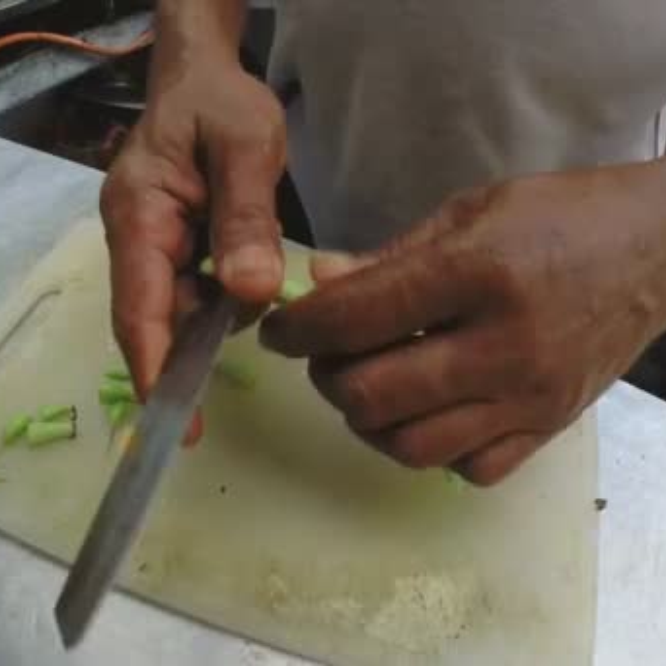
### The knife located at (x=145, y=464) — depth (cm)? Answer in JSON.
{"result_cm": 44.7}

